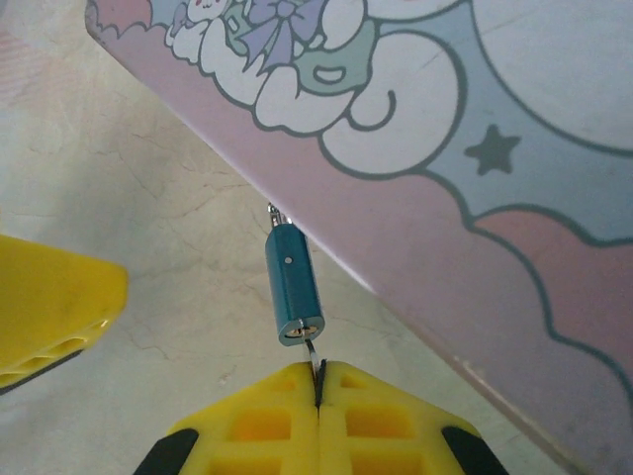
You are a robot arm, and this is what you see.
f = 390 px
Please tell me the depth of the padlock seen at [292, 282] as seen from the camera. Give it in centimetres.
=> 8.8 cm.
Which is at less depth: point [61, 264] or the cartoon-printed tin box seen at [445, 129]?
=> The cartoon-printed tin box seen at [445, 129].
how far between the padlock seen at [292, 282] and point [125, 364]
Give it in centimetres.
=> 14.6 cm.
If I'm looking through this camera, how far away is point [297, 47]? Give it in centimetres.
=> 6.3 cm.
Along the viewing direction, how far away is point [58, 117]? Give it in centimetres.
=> 30.1 cm.
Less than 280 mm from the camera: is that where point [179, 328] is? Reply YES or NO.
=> YES.
